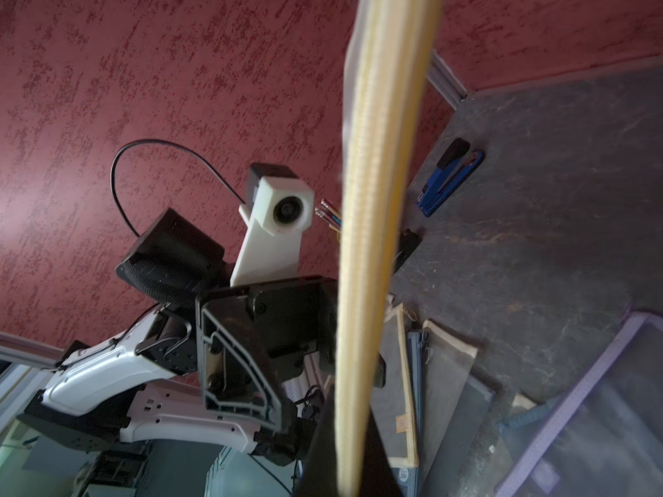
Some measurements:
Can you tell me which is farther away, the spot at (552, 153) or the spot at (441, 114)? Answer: the spot at (441, 114)
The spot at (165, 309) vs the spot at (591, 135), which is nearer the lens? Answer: the spot at (165, 309)
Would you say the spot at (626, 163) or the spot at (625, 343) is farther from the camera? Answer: the spot at (626, 163)
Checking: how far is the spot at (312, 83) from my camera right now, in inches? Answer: approximately 24.8 inches
